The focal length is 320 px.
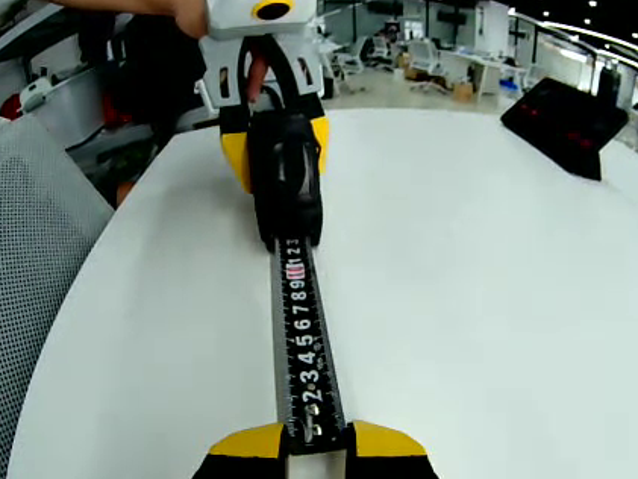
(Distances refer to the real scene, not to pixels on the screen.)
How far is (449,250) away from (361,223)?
7.2cm

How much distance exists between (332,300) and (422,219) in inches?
4.49

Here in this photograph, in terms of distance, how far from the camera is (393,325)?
0.564 feet

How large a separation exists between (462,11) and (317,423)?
21.229 ft

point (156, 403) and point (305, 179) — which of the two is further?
point (305, 179)

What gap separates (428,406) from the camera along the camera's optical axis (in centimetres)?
13.0

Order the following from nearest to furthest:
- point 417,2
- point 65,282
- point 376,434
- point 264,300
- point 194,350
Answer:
1. point 376,434
2. point 194,350
3. point 264,300
4. point 65,282
5. point 417,2

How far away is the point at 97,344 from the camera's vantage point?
164 millimetres

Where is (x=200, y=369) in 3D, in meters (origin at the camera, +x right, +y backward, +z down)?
(-0.064, -0.154, 0.069)

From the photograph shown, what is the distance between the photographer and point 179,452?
0.115 metres

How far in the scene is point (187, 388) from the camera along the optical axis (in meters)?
0.144

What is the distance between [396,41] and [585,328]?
227.88 inches

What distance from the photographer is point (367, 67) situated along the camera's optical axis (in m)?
4.684

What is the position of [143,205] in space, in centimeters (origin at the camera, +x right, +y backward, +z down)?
(-19.0, -31.0, -4.0)

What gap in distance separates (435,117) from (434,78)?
14.008ft

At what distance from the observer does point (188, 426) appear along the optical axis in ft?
0.415

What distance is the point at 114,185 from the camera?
40.66 inches

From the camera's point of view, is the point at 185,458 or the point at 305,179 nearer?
the point at 185,458

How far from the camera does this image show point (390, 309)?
18.1 cm

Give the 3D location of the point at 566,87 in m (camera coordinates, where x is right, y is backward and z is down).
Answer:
(0.419, -0.382, -0.272)

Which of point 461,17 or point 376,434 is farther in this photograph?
point 461,17

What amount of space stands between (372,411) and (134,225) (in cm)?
27.1

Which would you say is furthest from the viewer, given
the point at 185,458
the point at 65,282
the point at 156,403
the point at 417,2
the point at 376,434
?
the point at 417,2
